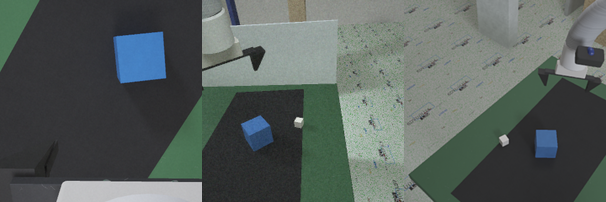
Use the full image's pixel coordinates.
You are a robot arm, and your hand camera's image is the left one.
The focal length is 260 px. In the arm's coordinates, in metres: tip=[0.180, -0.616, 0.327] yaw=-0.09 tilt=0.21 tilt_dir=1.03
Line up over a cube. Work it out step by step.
Cube: at (139, 57)
Spot straight below the gripper: (114, 86)
Offset right in the image ≈ 0.030 m
Offset up in the image ≈ 0.050 m
Image right, in the arm's axes = (cos(yaw), sin(yaw)) = (cos(-0.09), sin(-0.09)) = (0.996, -0.090)
Image up, in the arm's axes = (-sin(yaw), cos(yaw)) = (0.090, 0.996)
Move = offset right * image right + offset up * image up = 0.030 * (0.996, -0.090) + 0.050 * (0.090, 0.996) = (0.034, 0.047) m
Target = tip + move = (0.180, -0.616) + (0.034, 0.047) = (0.214, -0.569) m
Length of the move = sqrt(0.034^2 + 0.047^2) = 0.058 m
Lined up already (within 0.02 m)? 0.058 >= 0.02, so no
